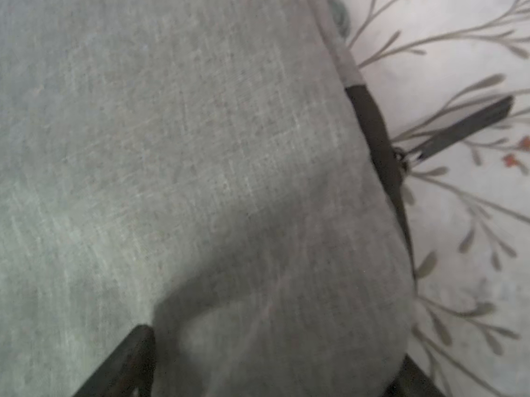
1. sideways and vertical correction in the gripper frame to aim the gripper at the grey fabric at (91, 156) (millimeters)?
left 57 mm; up 44 mm
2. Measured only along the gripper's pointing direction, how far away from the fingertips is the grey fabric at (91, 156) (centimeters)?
~3.3 cm
